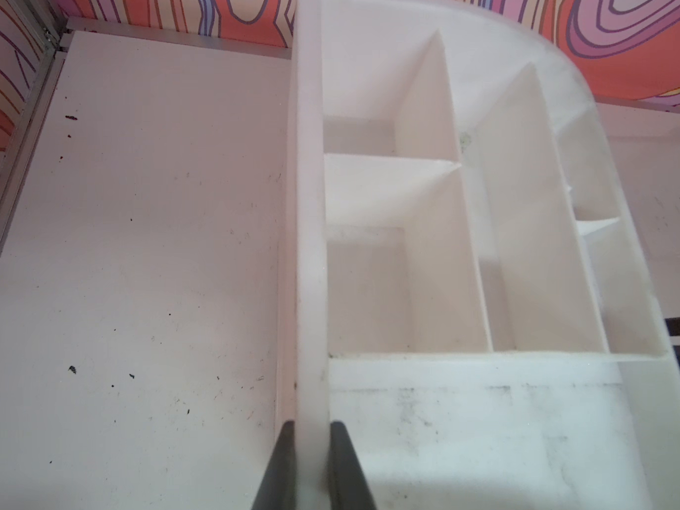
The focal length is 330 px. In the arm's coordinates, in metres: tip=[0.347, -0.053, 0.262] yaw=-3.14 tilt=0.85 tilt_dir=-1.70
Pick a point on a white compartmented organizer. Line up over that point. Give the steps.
White compartmented organizer: at (485, 454)
Where the gripper would land: (311, 441)
Gap right in the image: about 0.082 m
Gap up in the image: about -0.011 m
Image right, in the arm's axes = (cos(yaw), sin(yaw)) = (cos(-3.14), sin(-3.14)) = (-1.000, -0.002)
Image up, in the arm's axes = (-sin(yaw), cos(yaw)) = (0.002, -1.000)
Move = gap right * image right + gap up * image up = 0.082 * (-1.000, -0.002) + (-0.011) * (0.002, -1.000) = (-0.082, 0.011) m
Target = tip + move = (0.347, -0.053) + (-0.082, 0.011) = (0.265, -0.042) m
Length of the move = sqrt((-0.082)^2 + 0.011^2) = 0.083 m
Lined up before the move (within 0.02 m)? 0.083 >= 0.02, so no
